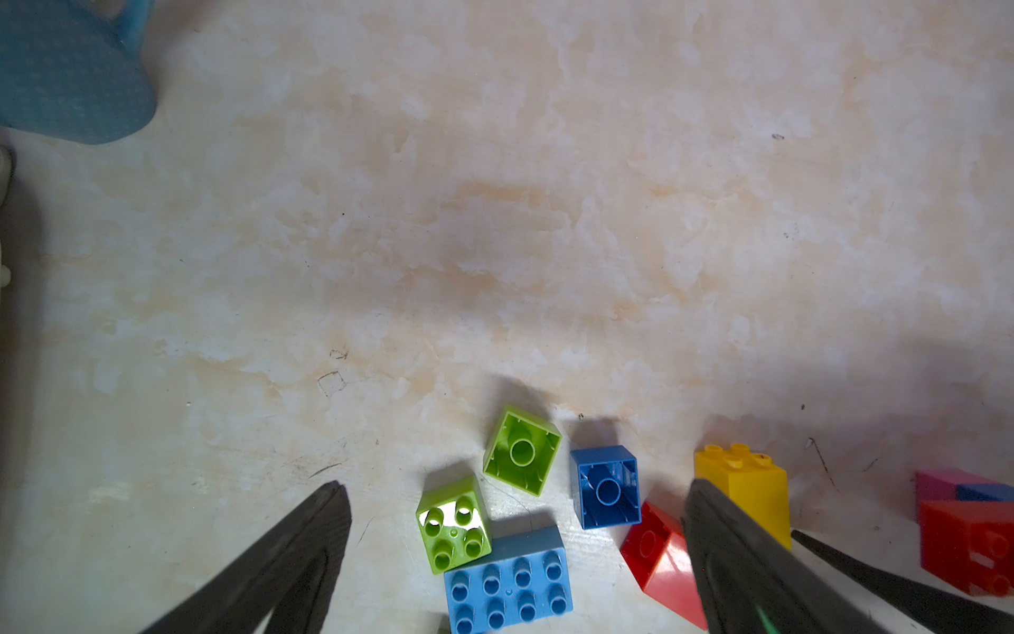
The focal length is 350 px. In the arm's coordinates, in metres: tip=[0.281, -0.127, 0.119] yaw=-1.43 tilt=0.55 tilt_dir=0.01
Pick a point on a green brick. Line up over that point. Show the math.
Green brick: at (519, 456)
Where the gripper would land: (497, 419)
Offset right in the picture: about 0.012 m
Offset up in the picture: about -0.017 m
Picture right, in the arm's axes = (cos(yaw), sin(yaw)) = (cos(-1.43), sin(-1.43)) = (0.140, -0.990)
Picture up, in the arm's axes = (-sin(yaw), cos(yaw)) = (0.990, 0.140)
Move = offset right * picture right + offset up * picture up = 0.012 * (0.140, -0.990) + (-0.017) * (0.990, 0.140) = (-0.015, -0.014) m
New position = tip + move = (0.281, -0.127) + (-0.015, -0.014) = (0.266, -0.141) m
Length of the move = sqrt((-0.015)^2 + (-0.014)^2) = 0.021 m
Lined up before moving (within 0.02 m)? 0.021 >= 0.02, so no
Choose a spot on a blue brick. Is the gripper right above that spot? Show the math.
Blue brick: at (512, 588)
Where the gripper would land: (497, 419)
Offset right in the picture: about 0.008 m
Offset up in the picture: about -0.080 m
Picture right, in the arm's axes = (cos(yaw), sin(yaw)) = (cos(-1.43), sin(-1.43)) = (0.140, -0.990)
Picture up, in the arm's axes = (-sin(yaw), cos(yaw)) = (0.990, 0.140)
Move = offset right * picture right + offset up * picture up = 0.008 * (0.140, -0.990) + (-0.080) * (0.990, 0.140) = (-0.078, -0.019) m
New position = tip + move = (0.281, -0.127) + (-0.078, -0.019) = (0.203, -0.146) m
Length of the move = sqrt((-0.078)^2 + (-0.019)^2) = 0.080 m
Lined up (within 0.02 m)? 0.080 >= 0.02, so no
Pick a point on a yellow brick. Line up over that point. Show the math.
Yellow brick: at (744, 474)
Where the gripper would land: (497, 419)
Offset right in the picture: about 0.126 m
Offset up in the picture: about -0.024 m
Picture right, in the arm's axes = (cos(yaw), sin(yaw)) = (cos(-1.43), sin(-1.43)) = (0.140, -0.990)
Picture up, in the arm's axes = (-sin(yaw), cos(yaw)) = (0.990, 0.140)
Move = offset right * picture right + offset up * picture up = 0.126 * (0.140, -0.990) + (-0.024) * (0.990, 0.140) = (-0.006, -0.128) m
New position = tip + move = (0.281, -0.127) + (-0.006, -0.128) = (0.275, -0.255) m
Length of the move = sqrt((-0.006)^2 + (-0.128)^2) = 0.128 m
Lined up before moving (within 0.02 m)? 0.128 >= 0.02, so no
